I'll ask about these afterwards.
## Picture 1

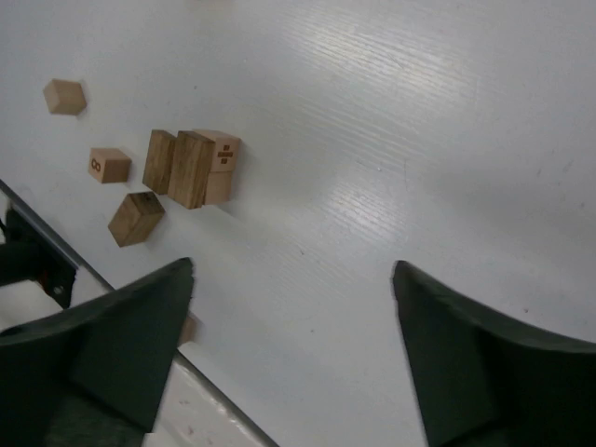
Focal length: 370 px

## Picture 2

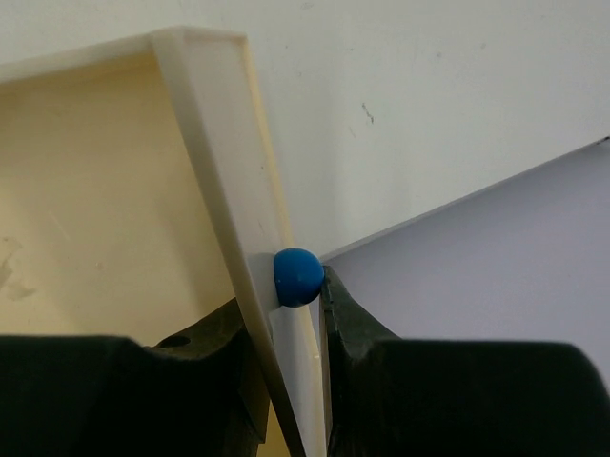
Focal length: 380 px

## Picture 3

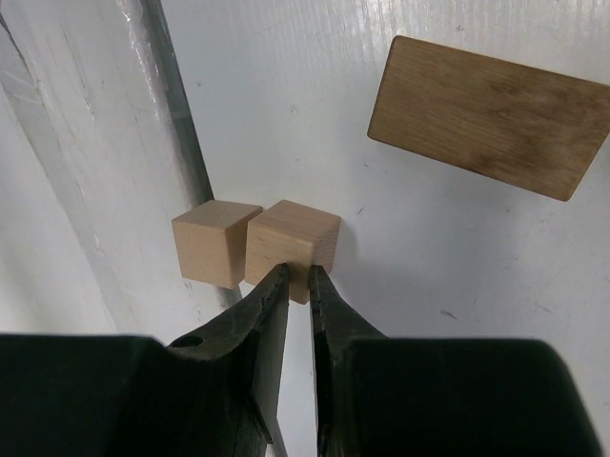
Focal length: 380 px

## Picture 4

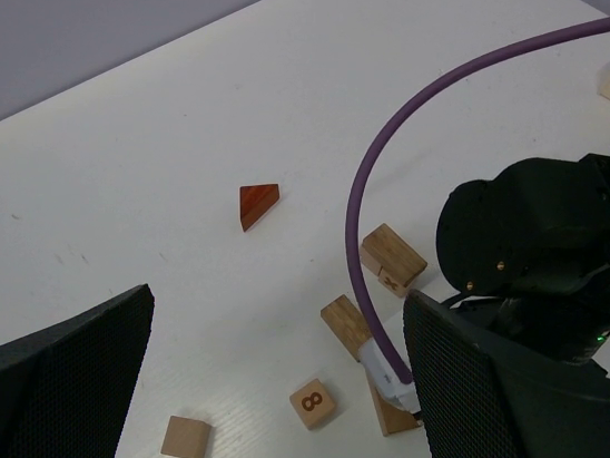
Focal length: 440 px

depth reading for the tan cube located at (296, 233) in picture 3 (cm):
14.7
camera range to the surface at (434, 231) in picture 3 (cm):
14.9
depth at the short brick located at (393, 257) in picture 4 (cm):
41.9
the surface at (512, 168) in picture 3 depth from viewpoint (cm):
10.3
